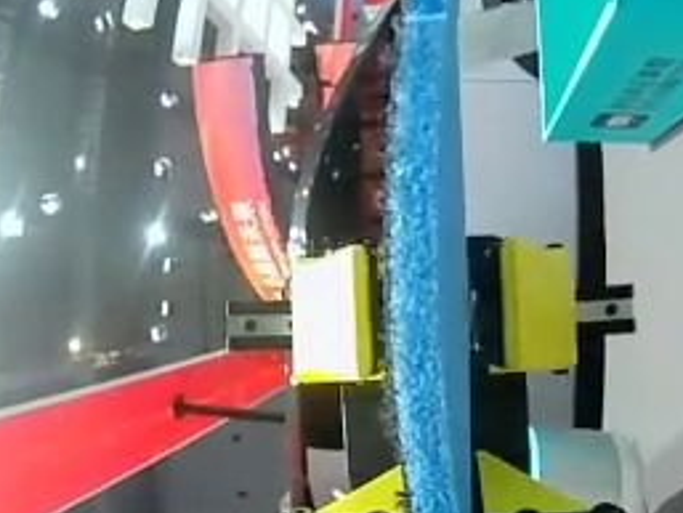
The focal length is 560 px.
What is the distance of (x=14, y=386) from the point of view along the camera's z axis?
15.470 feet

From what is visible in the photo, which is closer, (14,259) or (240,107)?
(14,259)

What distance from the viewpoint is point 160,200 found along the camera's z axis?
20.256 ft

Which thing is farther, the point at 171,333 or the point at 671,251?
the point at 171,333

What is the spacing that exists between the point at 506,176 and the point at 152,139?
469.4cm

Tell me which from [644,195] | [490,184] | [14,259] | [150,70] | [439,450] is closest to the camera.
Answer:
[439,450]

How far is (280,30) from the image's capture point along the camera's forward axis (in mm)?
6298

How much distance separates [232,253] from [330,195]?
3.75m

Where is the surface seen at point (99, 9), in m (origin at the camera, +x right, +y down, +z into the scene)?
(-2.751, -2.615, 5.348)

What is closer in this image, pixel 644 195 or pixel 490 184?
pixel 644 195

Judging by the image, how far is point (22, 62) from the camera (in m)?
4.71

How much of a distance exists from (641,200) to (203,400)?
19.837ft

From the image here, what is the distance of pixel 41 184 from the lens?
197.33 inches

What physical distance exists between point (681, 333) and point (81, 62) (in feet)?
19.93

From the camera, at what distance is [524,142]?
2.50 m

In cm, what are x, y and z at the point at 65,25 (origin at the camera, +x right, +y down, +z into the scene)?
(-298.9, -233.1, 504.0)

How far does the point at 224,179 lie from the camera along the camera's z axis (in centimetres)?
613.4

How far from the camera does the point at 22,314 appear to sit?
484.9 centimetres

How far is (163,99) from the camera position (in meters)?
6.16

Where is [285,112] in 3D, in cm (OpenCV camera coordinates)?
(-65.2, -158.1, 613.7)

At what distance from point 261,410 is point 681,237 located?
6001mm

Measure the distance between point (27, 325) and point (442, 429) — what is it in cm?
577.6

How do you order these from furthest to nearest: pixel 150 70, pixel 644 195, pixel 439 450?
pixel 150 70, pixel 644 195, pixel 439 450
